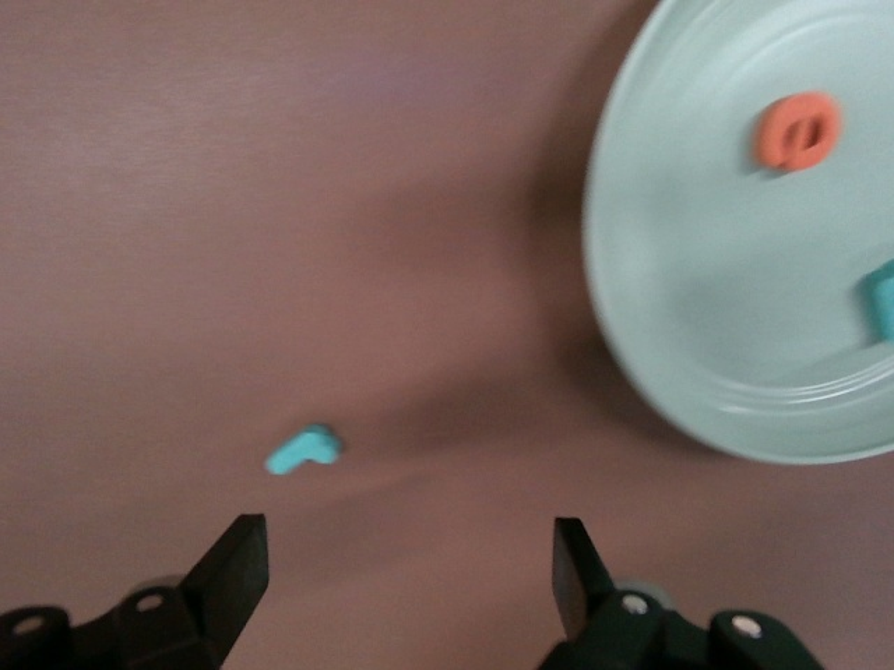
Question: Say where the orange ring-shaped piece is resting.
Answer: on the pale plate

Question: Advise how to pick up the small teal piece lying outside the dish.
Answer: Lower the gripper close to the surface and gently pinch the piece across its narrow sides.

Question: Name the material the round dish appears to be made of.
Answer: plastic, by the look of it

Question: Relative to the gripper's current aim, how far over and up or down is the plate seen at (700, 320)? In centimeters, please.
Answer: 10.8 to the right, 6.1 up

